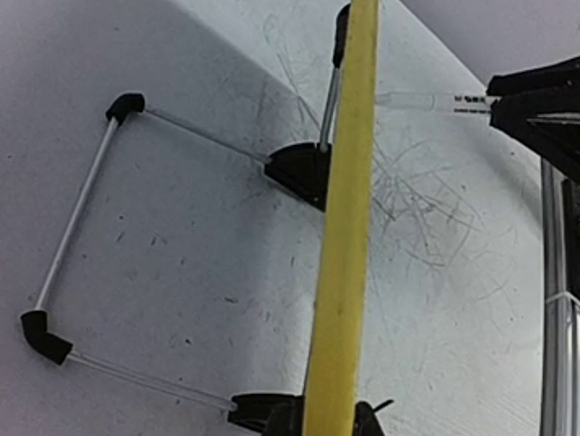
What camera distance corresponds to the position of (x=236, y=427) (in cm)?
25.7

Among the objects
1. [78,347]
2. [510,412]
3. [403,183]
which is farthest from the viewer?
[403,183]

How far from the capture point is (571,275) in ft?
1.706

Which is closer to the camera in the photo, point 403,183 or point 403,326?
point 403,326

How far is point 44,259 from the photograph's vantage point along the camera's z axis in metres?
0.237

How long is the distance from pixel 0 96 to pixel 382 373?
0.877 ft

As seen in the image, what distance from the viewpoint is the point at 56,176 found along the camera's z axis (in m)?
0.259

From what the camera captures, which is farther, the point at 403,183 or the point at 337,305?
the point at 403,183

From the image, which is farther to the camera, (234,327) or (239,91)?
(239,91)

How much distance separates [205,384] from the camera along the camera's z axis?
0.258 metres

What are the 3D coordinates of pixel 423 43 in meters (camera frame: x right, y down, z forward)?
(0.153, -0.199, 0.598)

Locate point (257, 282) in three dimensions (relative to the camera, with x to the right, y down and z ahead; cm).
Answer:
(-1.8, 3.6, 30.6)

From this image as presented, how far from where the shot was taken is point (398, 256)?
1.284 feet

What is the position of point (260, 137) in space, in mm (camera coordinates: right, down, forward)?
(-19, -53, 362)

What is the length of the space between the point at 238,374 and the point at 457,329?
7.50 inches

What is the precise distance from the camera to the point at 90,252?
253mm

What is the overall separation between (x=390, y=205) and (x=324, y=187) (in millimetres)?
69

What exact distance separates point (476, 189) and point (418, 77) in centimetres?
13.3

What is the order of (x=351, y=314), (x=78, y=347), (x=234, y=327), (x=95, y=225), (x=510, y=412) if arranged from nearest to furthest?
(x=351, y=314), (x=78, y=347), (x=95, y=225), (x=234, y=327), (x=510, y=412)

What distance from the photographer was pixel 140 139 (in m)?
0.301

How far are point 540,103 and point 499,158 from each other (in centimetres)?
36.6

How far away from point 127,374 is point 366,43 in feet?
0.640

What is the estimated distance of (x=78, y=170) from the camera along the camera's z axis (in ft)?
0.883
